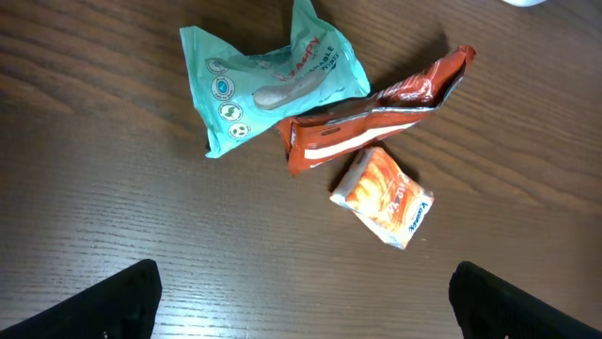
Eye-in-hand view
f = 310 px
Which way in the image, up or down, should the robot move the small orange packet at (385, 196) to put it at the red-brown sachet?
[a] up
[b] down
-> a
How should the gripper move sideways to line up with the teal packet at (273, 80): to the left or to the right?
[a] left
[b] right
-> a
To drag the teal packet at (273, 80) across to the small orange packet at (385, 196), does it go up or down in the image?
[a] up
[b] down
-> b
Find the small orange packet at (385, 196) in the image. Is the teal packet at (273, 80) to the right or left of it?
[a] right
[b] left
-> b
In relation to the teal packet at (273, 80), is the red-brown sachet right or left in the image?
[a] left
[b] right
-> b
